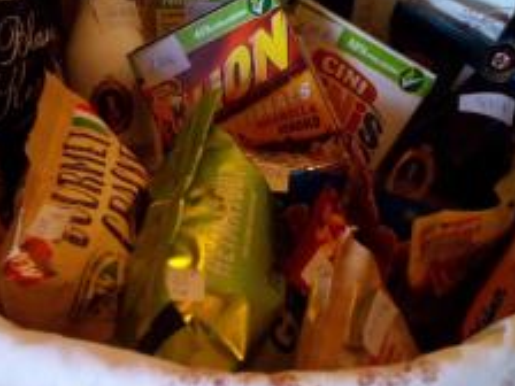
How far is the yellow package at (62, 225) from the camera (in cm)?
46.7
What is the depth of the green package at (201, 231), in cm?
44.5
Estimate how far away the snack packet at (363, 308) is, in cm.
42.0
